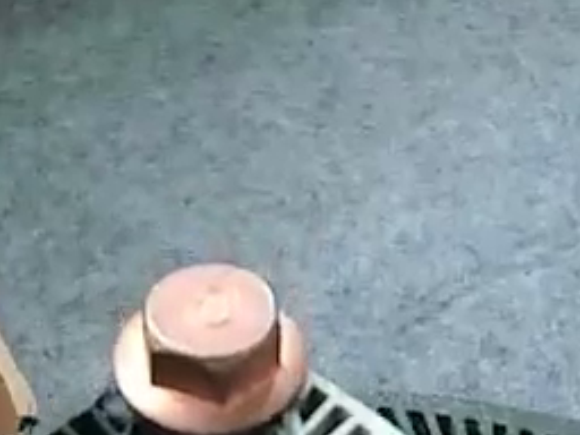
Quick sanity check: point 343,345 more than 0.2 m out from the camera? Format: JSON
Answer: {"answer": true}
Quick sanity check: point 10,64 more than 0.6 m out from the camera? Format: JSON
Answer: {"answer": false}
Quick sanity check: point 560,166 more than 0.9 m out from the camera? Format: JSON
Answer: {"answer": false}
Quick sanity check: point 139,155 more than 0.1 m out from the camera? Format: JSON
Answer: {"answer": true}
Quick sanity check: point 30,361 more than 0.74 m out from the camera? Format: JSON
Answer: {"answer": false}
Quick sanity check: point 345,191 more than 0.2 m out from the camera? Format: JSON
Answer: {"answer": true}
